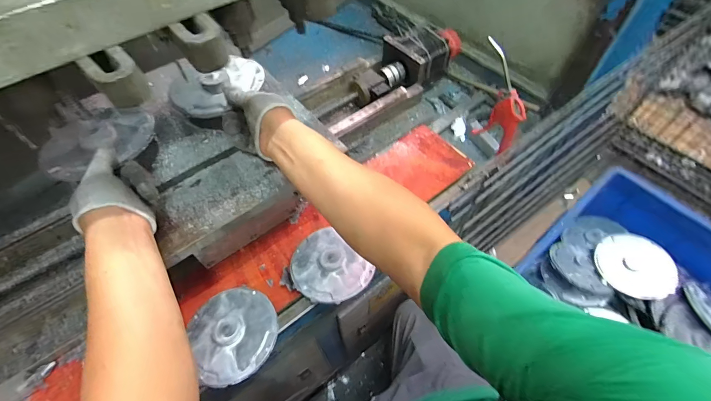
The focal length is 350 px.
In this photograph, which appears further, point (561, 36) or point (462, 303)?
point (561, 36)

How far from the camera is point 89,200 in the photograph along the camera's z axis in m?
0.35

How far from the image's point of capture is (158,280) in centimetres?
35.7

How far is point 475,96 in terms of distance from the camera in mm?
858

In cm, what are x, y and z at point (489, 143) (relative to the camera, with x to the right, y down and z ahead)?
(29.9, -12.6, 76.9)

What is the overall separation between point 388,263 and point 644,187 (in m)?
0.78

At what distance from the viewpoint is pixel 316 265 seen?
570mm

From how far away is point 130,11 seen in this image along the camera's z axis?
0.23m

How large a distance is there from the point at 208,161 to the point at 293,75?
52.7cm

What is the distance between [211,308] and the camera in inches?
21.49

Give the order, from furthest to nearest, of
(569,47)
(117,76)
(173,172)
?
(569,47) → (173,172) → (117,76)

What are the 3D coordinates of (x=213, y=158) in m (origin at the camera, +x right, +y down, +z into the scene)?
(-0.207, -0.061, 0.505)

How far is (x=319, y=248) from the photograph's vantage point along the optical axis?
0.59 metres

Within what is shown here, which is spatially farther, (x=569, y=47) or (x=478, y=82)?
(x=478, y=82)

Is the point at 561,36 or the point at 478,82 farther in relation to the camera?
the point at 478,82

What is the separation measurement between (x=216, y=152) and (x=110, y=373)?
30.3 centimetres

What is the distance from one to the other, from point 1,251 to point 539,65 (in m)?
1.08

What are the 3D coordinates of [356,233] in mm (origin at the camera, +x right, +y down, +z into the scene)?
(1, 37, 393)

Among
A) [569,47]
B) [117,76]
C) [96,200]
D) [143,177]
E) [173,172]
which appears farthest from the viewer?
[569,47]

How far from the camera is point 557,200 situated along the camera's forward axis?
1.50 meters

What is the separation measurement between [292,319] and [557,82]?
0.74 m

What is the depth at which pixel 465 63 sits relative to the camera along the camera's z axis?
922 millimetres

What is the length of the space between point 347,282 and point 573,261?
1.850 feet
